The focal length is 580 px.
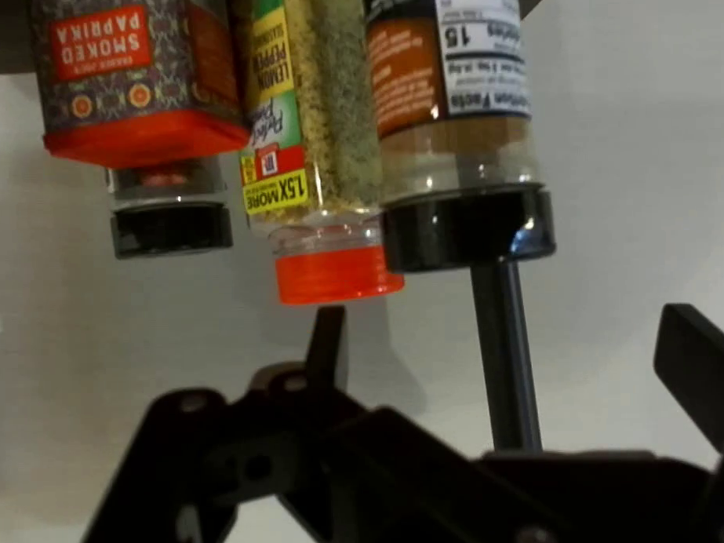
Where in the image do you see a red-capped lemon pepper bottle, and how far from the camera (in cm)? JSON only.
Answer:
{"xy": [320, 125], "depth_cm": 22.0}

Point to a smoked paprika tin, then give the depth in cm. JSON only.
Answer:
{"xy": [129, 78], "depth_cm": 20.4}

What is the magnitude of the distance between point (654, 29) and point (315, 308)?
38.2 cm

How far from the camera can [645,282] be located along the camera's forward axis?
0.51 m

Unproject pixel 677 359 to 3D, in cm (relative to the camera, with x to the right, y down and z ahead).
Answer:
(8.3, 2.3, 14.6)

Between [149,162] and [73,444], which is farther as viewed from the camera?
[73,444]

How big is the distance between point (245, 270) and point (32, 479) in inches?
8.90

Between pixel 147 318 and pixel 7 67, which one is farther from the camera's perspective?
pixel 147 318

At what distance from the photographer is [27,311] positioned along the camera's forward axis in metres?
0.45

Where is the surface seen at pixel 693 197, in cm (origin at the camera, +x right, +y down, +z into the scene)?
(30.2, -6.8, 50.8)

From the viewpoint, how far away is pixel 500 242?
0.16 meters

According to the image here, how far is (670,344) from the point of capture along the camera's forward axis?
15.0 centimetres

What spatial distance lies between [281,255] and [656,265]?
401mm

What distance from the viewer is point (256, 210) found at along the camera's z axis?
24.5 centimetres

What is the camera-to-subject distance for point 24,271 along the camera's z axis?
0.45m

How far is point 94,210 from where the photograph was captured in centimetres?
45.0

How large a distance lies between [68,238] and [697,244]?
0.53m

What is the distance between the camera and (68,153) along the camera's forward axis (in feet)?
0.71

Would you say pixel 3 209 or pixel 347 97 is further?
pixel 3 209
